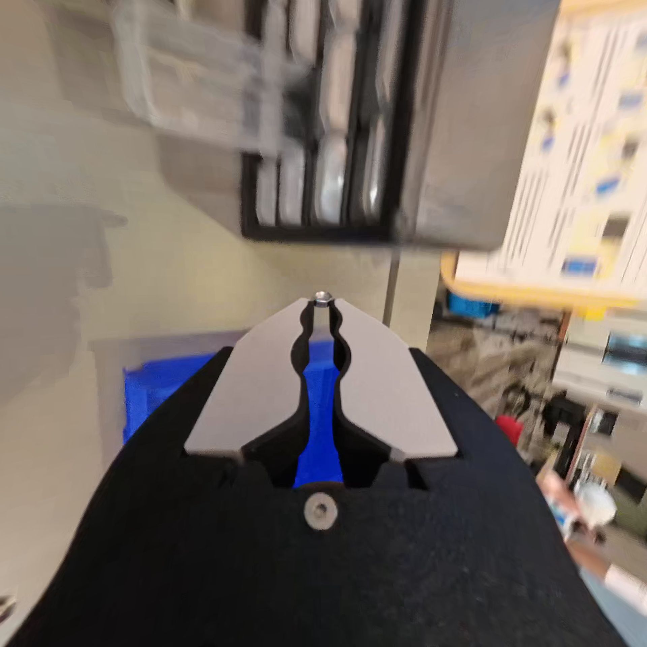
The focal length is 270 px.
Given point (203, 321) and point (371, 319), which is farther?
point (203, 321)

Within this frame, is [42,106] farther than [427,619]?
Yes

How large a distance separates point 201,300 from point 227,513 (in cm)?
28.0

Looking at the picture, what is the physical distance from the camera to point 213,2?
242 millimetres

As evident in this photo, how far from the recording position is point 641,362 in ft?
3.956

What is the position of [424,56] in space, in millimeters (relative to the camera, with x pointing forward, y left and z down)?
(131, -49, -128)

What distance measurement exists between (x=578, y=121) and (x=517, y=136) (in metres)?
0.181

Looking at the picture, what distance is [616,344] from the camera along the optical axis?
1.255 metres

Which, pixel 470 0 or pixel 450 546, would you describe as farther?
pixel 470 0

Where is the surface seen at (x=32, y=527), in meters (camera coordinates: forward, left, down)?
(0.250, 0.268, 0.188)

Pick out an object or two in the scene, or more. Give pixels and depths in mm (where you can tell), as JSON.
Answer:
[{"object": "small bolt", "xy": [322, 299], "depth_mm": 133}, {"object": "blue bin", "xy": [147, 395]}]

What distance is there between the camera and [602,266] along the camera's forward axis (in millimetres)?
321

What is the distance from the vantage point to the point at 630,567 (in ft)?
12.087

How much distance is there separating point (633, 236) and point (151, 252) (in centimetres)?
51.5

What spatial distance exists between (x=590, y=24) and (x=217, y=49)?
0.386 metres

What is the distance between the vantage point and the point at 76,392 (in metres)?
0.247

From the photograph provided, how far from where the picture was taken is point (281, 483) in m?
0.340

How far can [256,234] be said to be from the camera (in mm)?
272
